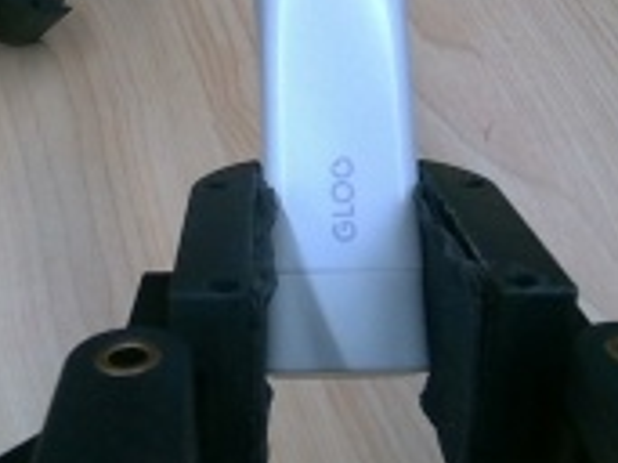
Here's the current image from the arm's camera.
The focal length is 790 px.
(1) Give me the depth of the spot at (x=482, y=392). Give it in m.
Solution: ~0.078 meters
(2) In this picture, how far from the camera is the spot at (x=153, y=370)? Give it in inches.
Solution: ~2.6 inches
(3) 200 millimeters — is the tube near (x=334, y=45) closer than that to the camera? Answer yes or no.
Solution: yes
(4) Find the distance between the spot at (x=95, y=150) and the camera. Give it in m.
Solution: ~0.225 meters
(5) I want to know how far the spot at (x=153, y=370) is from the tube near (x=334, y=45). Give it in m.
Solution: ~0.051 meters
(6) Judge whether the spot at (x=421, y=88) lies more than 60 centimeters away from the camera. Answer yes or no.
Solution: no
